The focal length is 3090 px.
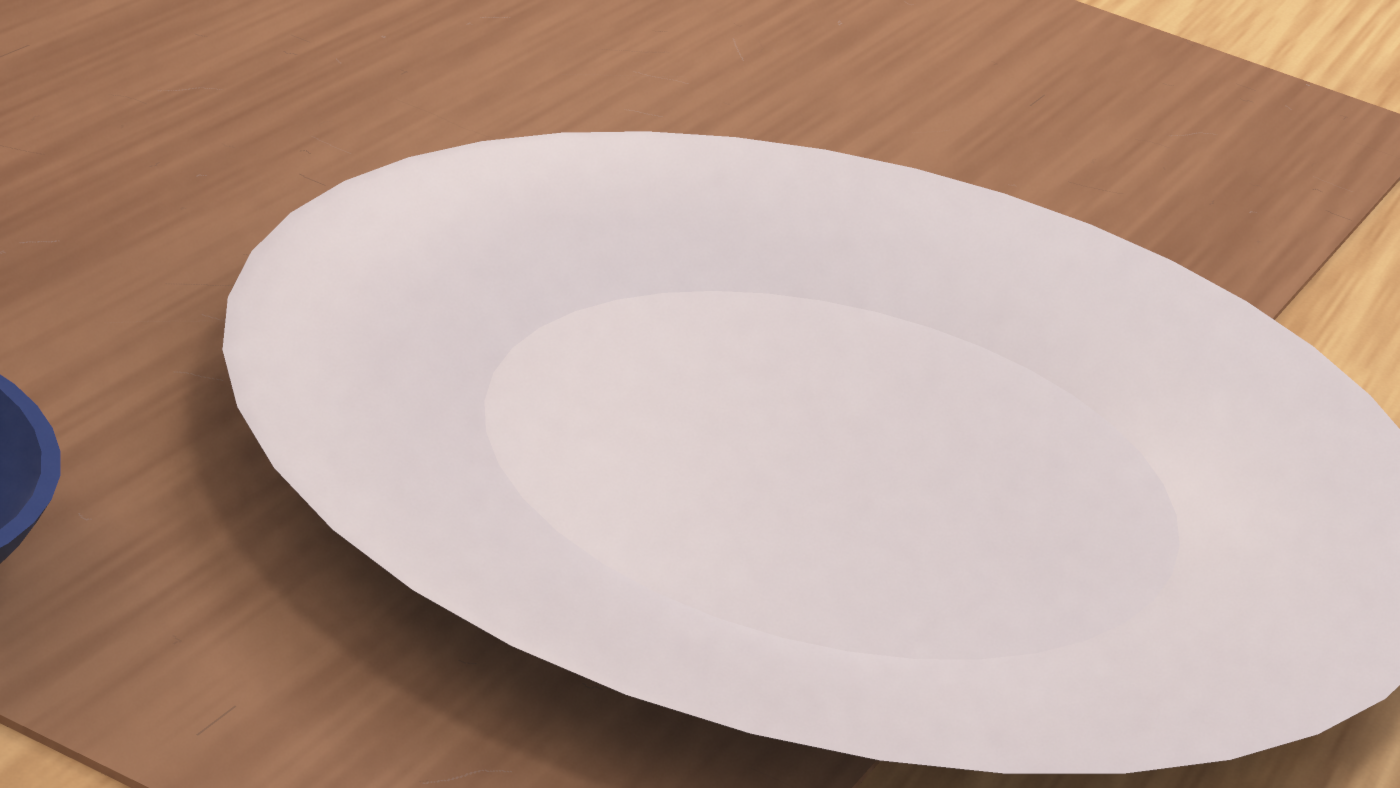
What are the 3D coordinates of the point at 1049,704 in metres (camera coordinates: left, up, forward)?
(-0.056, -0.050, 0.499)

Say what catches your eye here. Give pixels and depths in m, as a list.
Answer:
- plate [831,450]: 0.576 m

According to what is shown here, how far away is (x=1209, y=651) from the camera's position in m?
0.525

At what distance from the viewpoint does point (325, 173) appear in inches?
25.56

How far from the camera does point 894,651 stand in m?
0.518

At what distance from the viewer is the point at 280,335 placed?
55.2 cm

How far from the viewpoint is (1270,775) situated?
1.696ft

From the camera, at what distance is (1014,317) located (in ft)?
2.075

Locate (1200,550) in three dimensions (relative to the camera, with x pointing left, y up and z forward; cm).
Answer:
(-9.2, -2.9, 56.6)

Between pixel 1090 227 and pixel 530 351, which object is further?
pixel 1090 227

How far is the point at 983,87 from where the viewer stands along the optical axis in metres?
0.763

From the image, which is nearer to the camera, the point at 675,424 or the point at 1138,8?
the point at 675,424

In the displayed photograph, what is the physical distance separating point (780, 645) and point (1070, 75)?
1.014ft

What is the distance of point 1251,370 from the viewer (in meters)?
0.618

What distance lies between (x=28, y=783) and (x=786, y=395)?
189 millimetres

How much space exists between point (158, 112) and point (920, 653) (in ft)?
0.761

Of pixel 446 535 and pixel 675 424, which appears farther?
pixel 675 424

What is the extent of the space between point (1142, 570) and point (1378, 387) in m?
0.123
